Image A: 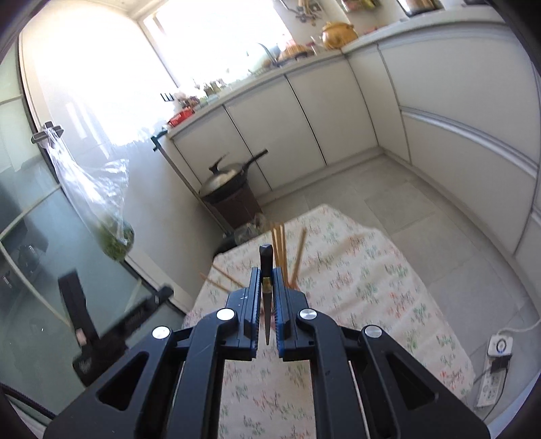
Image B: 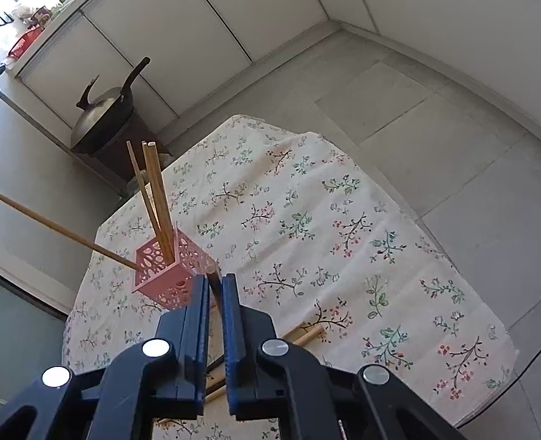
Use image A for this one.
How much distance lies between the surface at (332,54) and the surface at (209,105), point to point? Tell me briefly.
They're about 784 mm apart.
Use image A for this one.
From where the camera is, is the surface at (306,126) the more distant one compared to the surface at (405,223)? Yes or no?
Yes
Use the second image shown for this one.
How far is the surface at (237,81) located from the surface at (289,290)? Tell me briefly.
About 1156 mm, straight-line.
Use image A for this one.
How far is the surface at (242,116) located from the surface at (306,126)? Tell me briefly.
Close to 385 mm.
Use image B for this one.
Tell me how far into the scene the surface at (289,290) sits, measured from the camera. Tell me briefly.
Approximately 373 mm.
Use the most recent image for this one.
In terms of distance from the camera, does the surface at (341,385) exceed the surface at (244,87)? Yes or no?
No
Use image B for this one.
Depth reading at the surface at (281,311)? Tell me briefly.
Roughly 363 mm from the viewpoint.
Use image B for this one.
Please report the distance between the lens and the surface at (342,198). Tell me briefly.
Roughly 411 mm from the viewpoint.
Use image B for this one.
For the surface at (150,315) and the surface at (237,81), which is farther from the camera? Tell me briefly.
The farther one is the surface at (237,81).
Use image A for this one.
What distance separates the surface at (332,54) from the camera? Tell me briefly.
The camera is 861 mm from the surface at (332,54).
